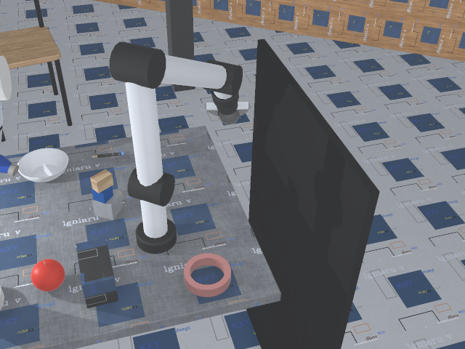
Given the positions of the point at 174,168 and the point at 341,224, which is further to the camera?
the point at 174,168

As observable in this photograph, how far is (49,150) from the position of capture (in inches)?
59.32

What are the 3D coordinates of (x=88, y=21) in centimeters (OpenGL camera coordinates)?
(-114.6, 121.5, -440.9)

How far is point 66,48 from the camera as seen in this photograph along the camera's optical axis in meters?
4.047

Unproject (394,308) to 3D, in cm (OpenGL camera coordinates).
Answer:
(67.4, -55.6, -230.2)

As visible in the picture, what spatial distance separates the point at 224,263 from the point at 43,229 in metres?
0.449

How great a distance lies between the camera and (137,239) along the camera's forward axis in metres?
1.263

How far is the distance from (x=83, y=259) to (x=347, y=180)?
1.870 ft

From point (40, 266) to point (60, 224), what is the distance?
0.198 meters

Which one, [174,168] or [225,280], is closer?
[225,280]

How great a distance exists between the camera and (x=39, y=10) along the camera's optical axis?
3.191m

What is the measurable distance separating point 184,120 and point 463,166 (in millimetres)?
1618

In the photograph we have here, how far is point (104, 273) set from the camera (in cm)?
112.6

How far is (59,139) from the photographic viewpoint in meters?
3.173

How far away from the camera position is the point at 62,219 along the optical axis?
1.347 metres

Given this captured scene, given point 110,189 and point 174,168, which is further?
point 174,168

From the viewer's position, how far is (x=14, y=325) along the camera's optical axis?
1113 mm

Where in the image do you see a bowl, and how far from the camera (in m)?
(43, 164), 1.503 m
